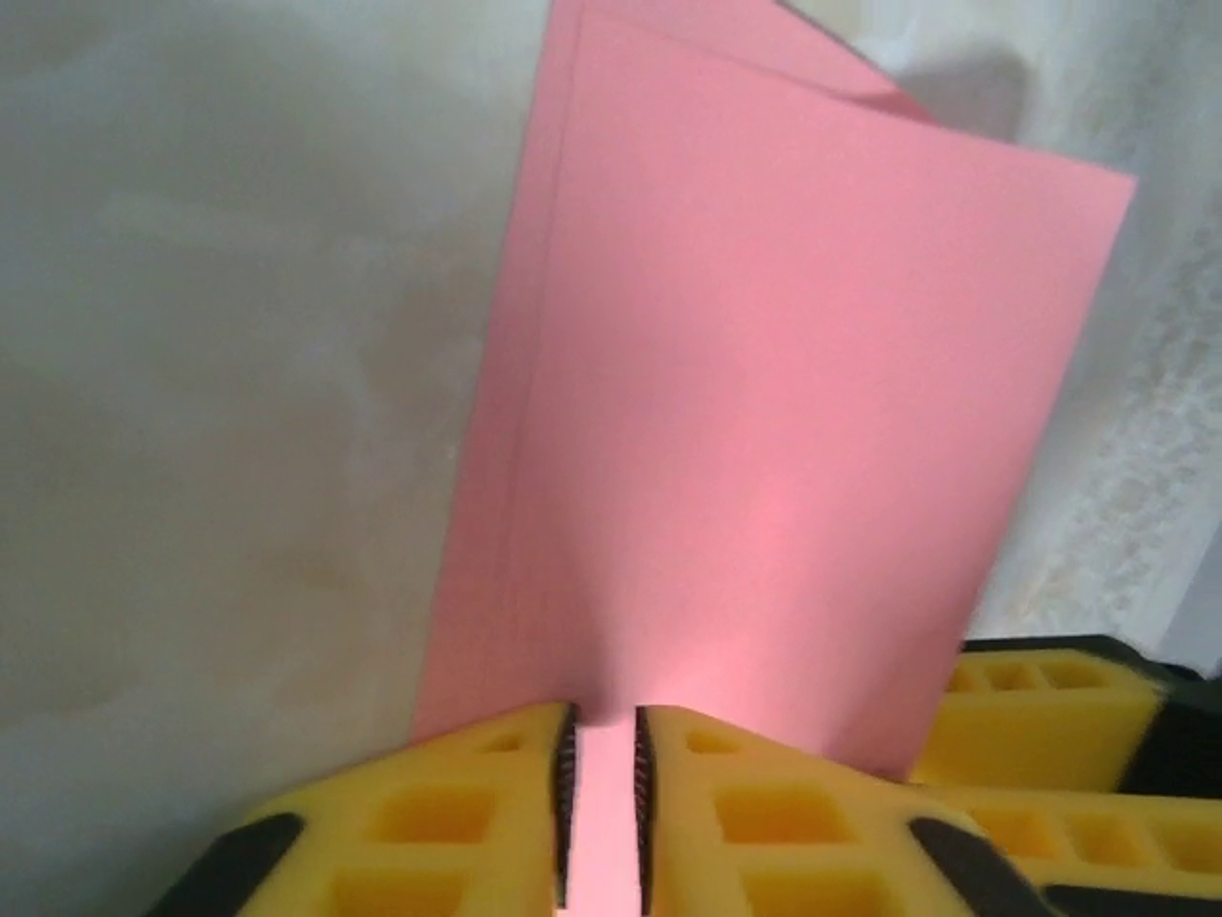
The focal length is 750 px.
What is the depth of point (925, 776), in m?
0.144
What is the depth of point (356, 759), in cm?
7.5
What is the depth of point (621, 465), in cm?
8.2
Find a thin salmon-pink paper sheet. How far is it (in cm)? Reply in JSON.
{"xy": [791, 306], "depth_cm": 8.8}
